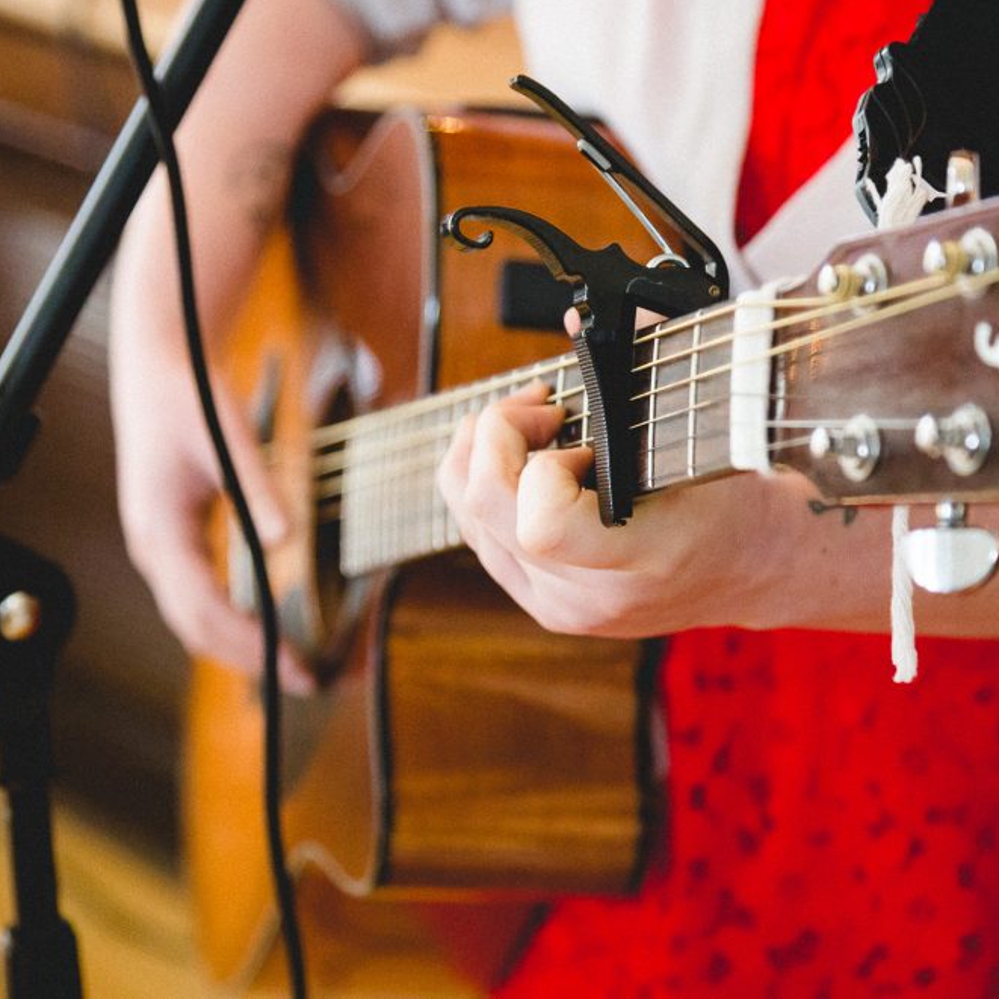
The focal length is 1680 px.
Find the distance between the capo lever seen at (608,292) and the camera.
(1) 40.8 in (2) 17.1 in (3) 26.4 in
(2) 17.1 in
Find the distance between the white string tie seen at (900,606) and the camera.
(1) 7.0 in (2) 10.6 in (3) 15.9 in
(3) 15.9 in
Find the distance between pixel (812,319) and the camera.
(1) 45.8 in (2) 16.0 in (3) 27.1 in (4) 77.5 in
(2) 16.0 in
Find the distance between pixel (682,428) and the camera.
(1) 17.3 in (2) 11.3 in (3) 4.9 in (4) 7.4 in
(1) 17.3 in
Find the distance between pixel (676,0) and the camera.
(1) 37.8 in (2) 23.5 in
(2) 23.5 in
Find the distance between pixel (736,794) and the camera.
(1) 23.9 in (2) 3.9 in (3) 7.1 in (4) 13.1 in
(1) 23.9 in
